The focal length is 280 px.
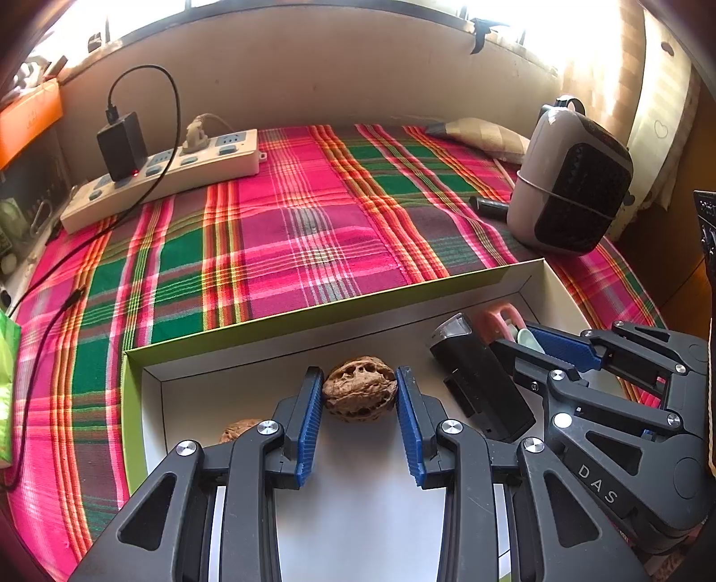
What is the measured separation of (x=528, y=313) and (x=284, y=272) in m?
0.168

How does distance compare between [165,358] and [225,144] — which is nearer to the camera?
[165,358]

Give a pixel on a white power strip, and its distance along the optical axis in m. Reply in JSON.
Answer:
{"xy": [179, 179], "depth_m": 0.206}

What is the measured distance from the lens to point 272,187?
222 millimetres

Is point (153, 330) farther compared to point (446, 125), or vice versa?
point (446, 125)

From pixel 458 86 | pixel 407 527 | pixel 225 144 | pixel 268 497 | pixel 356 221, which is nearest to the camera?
pixel 268 497

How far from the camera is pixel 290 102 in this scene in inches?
12.42

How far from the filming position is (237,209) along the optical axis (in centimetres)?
20.1

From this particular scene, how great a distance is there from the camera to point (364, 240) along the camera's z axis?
19.1cm

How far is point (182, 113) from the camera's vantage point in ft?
0.875

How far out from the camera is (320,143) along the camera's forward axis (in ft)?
0.952

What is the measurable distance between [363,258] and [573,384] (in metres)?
0.144

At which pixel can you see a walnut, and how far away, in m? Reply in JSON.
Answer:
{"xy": [359, 388], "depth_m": 0.104}

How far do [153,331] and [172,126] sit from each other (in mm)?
347

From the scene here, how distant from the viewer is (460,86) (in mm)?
334

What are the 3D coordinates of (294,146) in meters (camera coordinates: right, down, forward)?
(-0.075, -0.186, 0.281)

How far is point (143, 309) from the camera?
14.0 cm

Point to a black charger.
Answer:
[122, 146]

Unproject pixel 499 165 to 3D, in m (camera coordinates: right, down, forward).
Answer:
(0.204, -0.201, 0.323)

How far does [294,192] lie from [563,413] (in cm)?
24.0
